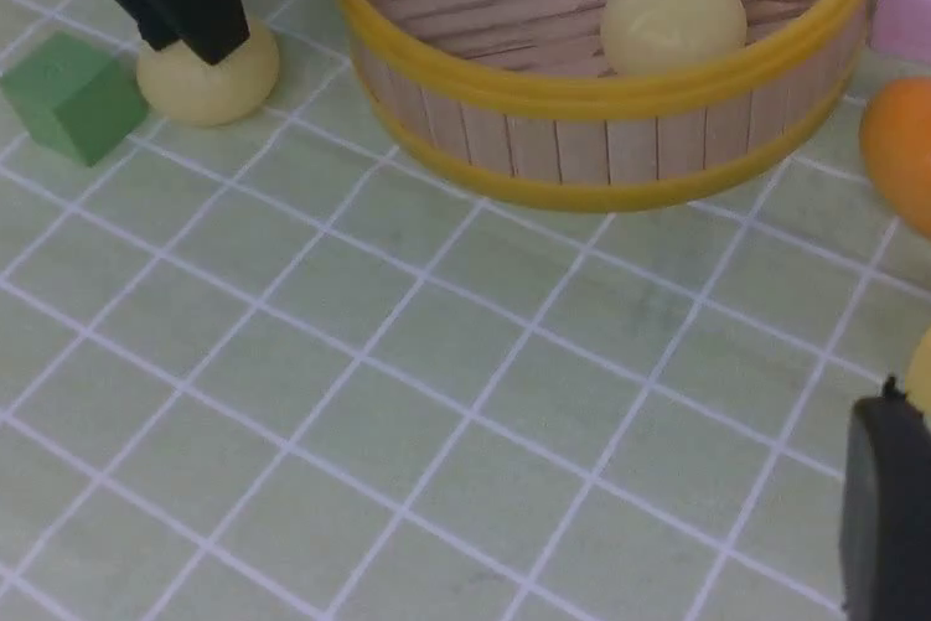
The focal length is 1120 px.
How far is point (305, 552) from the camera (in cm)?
35.7
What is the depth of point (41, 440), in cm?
38.8
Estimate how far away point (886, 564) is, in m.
0.085
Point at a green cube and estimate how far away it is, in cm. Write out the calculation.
Position in the image: (71, 93)
Edge pixels: (30, 52), (115, 144)
Span in the image = sqrt((115 - 30)^2 + (144 - 52)^2) = 125 px
Real span ≈ 4.8 cm
Distance from the camera = focal length * real span / span in the image = 1120 * 4.8 / 125 = 43.0 cm
